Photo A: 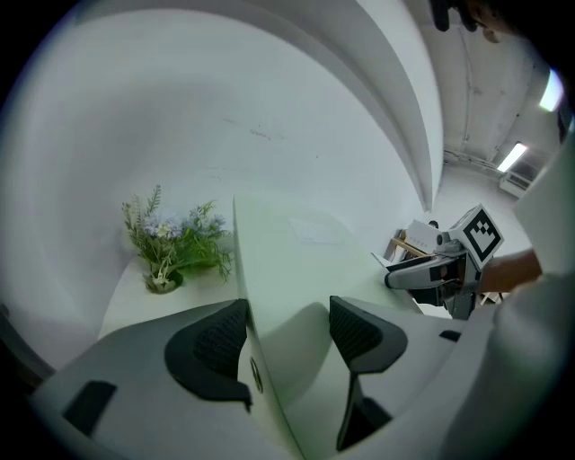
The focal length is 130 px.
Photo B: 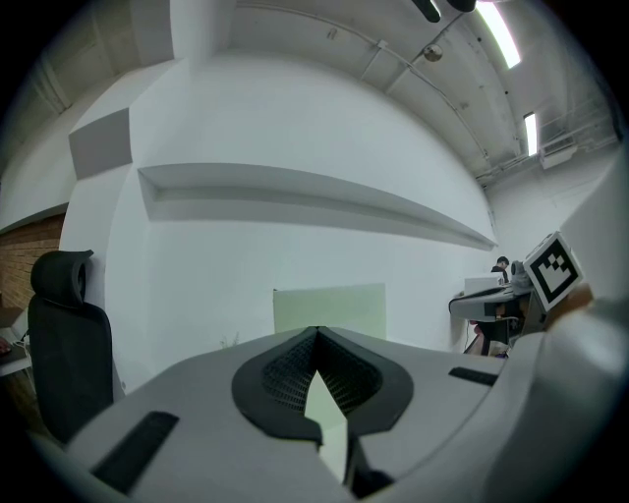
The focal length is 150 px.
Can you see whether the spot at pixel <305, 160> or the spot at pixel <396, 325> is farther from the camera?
spot at pixel <396, 325>
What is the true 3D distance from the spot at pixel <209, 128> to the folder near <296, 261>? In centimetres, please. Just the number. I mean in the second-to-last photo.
28.7
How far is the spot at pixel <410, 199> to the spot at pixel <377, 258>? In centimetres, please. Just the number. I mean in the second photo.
38.0
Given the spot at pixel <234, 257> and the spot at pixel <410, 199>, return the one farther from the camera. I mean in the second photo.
spot at pixel <410, 199>
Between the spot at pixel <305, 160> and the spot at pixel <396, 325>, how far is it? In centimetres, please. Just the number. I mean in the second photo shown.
95.5
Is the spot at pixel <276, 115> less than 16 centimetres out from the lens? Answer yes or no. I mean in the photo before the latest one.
No
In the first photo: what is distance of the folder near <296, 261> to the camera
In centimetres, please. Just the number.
11.8
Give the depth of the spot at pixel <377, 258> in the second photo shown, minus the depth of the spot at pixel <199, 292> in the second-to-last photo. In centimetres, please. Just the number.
57.4
